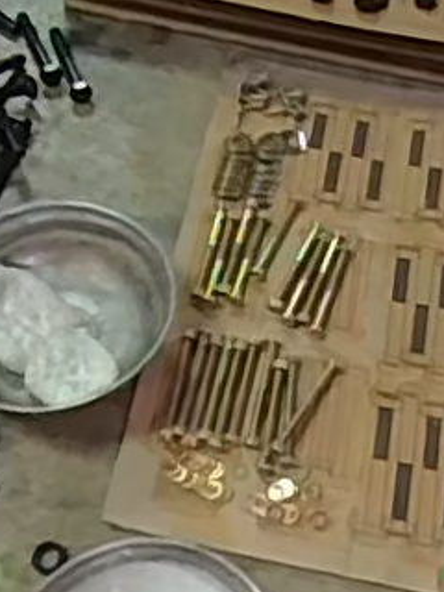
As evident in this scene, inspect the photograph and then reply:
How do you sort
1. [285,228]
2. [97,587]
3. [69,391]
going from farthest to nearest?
1. [285,228]
2. [69,391]
3. [97,587]

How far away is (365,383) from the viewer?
0.679 metres

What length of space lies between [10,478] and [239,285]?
0.193m

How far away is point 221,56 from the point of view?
2.784ft

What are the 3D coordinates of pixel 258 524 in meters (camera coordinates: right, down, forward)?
(0.022, 0.135, 0.629)

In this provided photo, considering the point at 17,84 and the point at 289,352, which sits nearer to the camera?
the point at 289,352

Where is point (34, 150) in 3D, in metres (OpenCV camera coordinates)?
(-0.138, -0.107, 0.787)

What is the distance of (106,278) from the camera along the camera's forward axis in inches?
27.46

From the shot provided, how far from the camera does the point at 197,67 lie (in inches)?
33.38

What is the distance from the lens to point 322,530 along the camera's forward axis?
2.071 feet

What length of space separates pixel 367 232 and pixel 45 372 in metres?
0.245

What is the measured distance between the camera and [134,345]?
67.2 cm

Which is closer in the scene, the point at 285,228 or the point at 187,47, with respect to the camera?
the point at 285,228

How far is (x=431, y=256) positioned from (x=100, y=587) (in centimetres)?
32.0

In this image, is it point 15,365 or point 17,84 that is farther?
point 17,84

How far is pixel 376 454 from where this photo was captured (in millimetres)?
659

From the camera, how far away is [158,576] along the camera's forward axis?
1.939 ft

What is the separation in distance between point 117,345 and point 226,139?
0.195m

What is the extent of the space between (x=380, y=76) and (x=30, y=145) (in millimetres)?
278

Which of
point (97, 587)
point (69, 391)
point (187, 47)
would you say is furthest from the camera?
point (187, 47)

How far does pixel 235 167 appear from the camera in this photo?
77.0 centimetres

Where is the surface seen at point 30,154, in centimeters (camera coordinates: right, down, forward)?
(-14.0, -10.4, 78.2)

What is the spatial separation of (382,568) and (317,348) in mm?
146
